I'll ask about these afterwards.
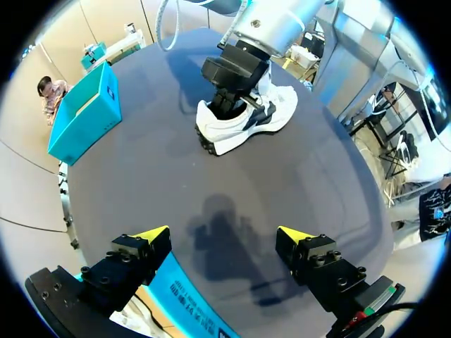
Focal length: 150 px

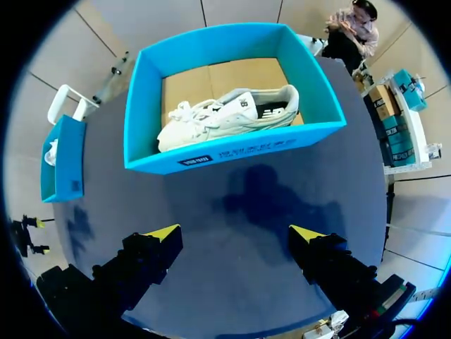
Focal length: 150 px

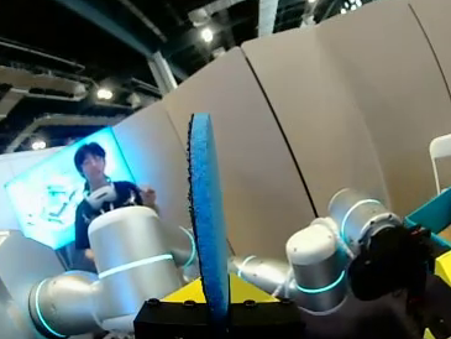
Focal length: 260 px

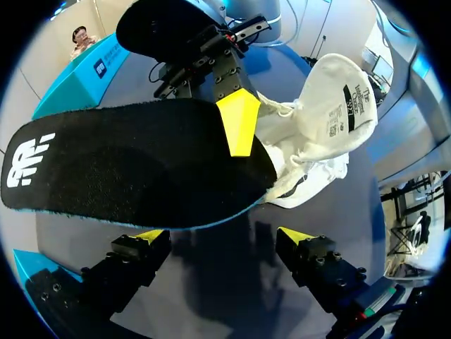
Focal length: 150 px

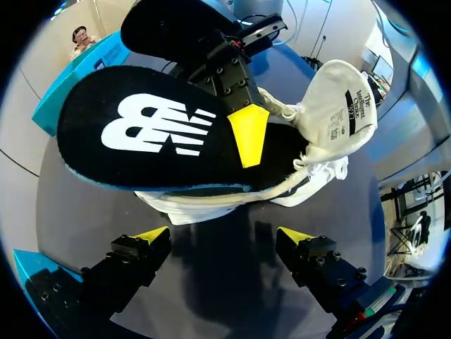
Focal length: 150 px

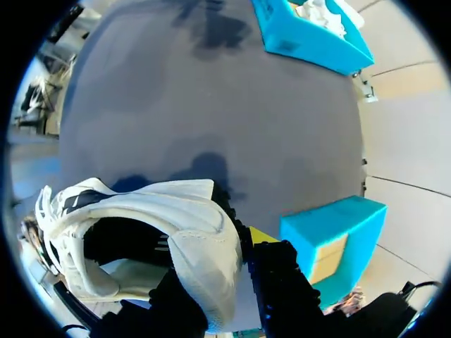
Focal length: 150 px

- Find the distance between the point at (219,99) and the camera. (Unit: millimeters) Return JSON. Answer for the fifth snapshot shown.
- {"result_mm": 87}
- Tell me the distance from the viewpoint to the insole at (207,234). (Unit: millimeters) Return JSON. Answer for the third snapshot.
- {"result_mm": 81}
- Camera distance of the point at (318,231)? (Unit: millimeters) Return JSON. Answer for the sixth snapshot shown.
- {"result_mm": 233}
